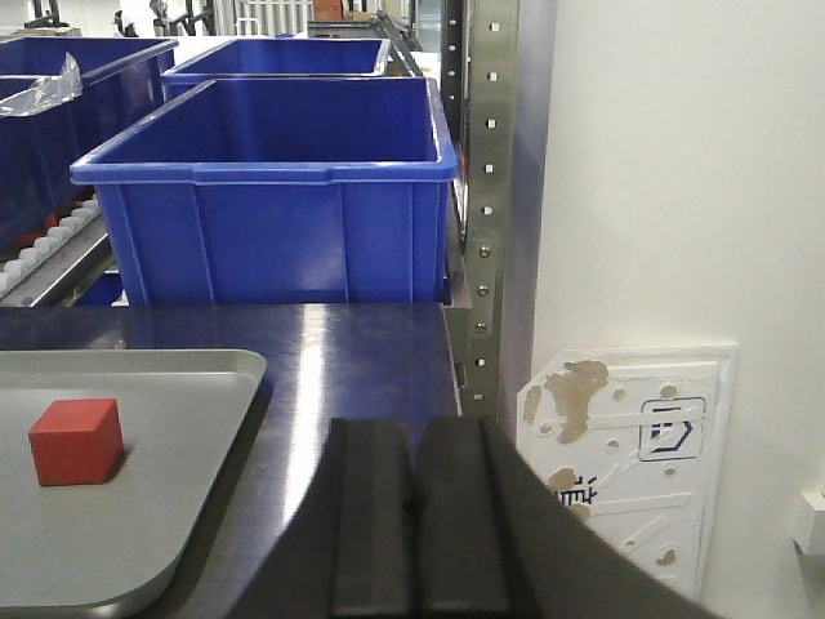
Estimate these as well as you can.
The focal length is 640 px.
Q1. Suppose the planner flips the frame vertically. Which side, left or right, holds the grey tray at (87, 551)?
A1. left

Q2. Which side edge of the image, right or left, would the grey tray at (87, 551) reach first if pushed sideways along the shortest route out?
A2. left

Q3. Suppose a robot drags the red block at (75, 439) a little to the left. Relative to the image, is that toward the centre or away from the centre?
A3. away from the centre

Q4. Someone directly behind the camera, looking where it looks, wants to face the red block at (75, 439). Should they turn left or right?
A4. left

